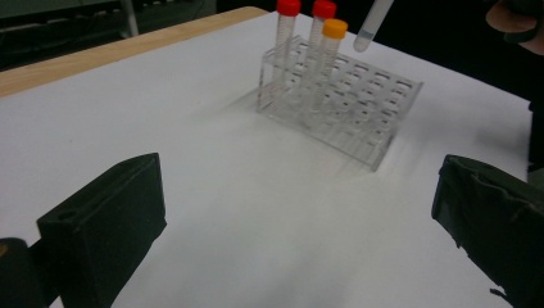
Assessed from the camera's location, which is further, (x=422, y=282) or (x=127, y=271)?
(x=422, y=282)

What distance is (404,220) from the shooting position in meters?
0.251

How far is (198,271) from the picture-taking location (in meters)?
0.198

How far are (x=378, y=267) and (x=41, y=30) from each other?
7.275ft

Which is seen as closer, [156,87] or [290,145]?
[290,145]

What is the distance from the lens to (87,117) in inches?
11.71

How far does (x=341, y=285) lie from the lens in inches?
7.99

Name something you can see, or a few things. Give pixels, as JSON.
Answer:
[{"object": "clear rack", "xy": [358, 112]}]

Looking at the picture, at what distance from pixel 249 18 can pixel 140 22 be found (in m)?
1.682

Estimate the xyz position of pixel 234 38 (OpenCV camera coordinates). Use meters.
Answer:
(-0.066, -0.200, 0.482)

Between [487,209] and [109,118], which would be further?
[109,118]

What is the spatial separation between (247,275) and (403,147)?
0.233 m

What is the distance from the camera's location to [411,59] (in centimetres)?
51.2

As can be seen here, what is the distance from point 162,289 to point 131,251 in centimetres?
13.7

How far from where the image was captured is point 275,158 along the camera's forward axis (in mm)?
288

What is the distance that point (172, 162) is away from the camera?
26.7cm

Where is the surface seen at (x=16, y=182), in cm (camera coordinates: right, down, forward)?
(-21.3, 2.4, 23.0)

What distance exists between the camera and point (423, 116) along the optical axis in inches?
14.99
